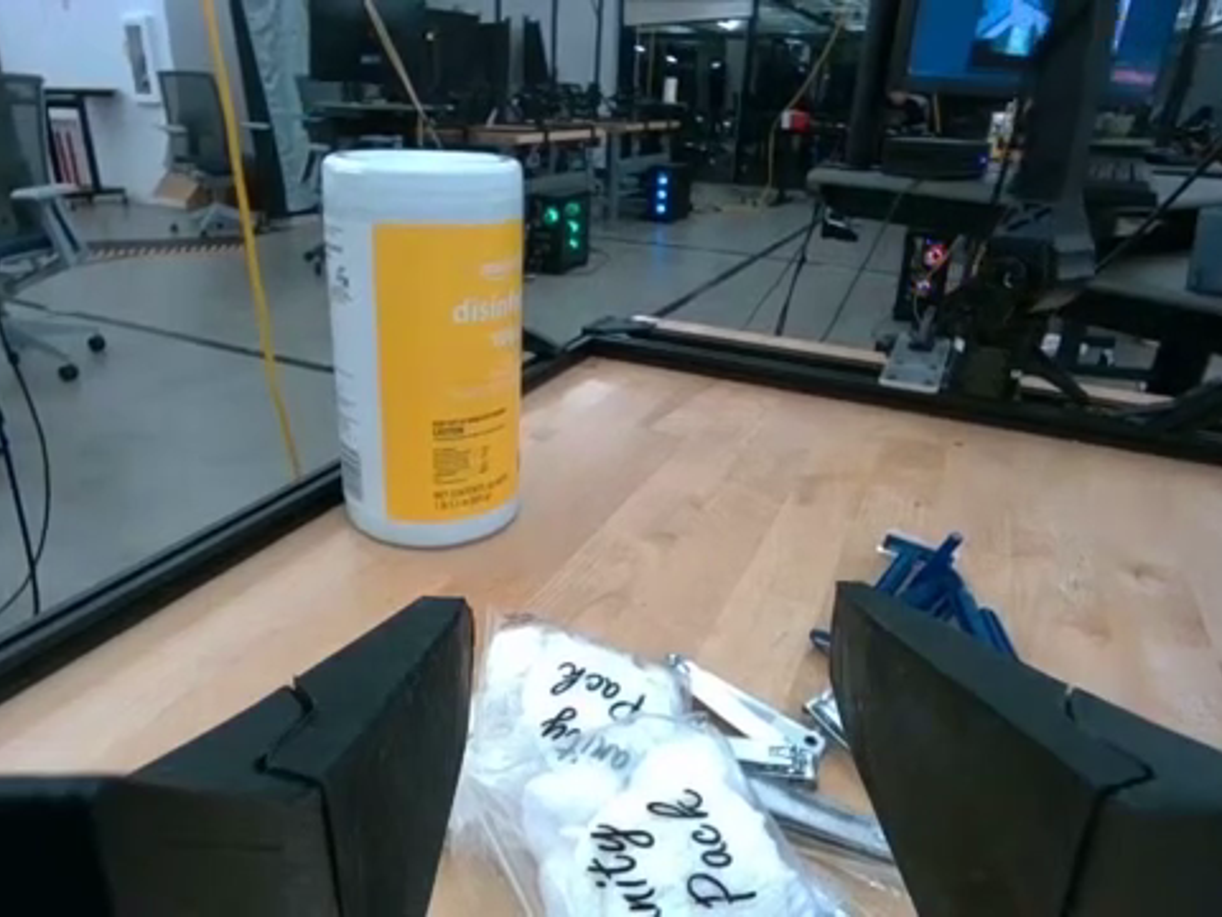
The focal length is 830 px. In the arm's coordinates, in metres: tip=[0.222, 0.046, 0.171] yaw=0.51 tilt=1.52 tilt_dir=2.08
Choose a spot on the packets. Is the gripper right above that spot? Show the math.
Packets: pixel (604, 790)
Spot straight below the gripper: below the image
Gap right in the image ≈ 0.005 m
Gap up in the image ≈ 0.099 m
Image right, in the arm's axes = (cos(yaw), sin(yaw)) = (cos(0.51), sin(0.51)) = (0.873, 0.488)
Image up, in the arm's axes = (-sin(yaw), cos(yaw)) = (-0.488, 0.873)
Move = gap right × image right + gap up × image up = 0.005 × (0.873, 0.488) + 0.099 × (-0.488, 0.873) = (-0.044, 0.089) m
Goal = tip + move = (0.222, 0.046) + (-0.044, 0.089) = (0.178, 0.135) m
Distance to move = √((-0.044)² + 0.089²) = 0.099 m
Lined up (within 0.02 m)? 0.099 ≥ 0.02, so no
